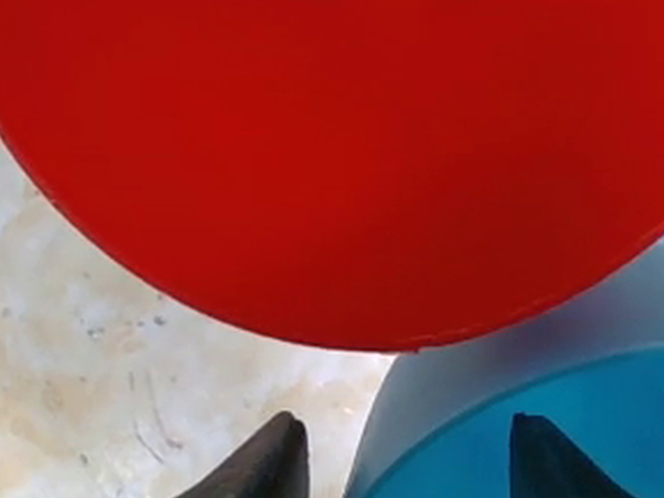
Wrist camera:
Query: At what distance from the camera does the red goblet at (368, 3) appear in cm? A rough figure will do. Leave out the unit.
Result: 9
Query: Give me the depth of pixel (635, 81). (Unit: cm) A rough figure will do. Leave out the unit.
Result: 8
Query: need distance pixel (616, 173) to the red goblet at (368, 3)
(Unit: cm) A rough figure will do. Leave out the unit.
Result: 3
